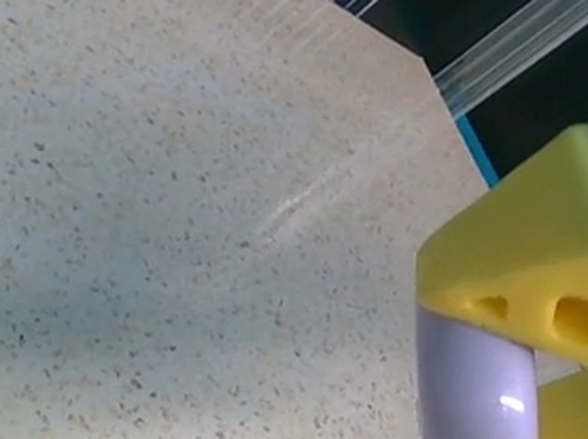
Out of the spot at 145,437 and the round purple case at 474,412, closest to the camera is the round purple case at 474,412.
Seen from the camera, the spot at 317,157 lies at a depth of 21.0 in.
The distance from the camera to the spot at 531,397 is 5.3 in.
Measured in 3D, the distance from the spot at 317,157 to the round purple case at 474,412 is 16.1 in.
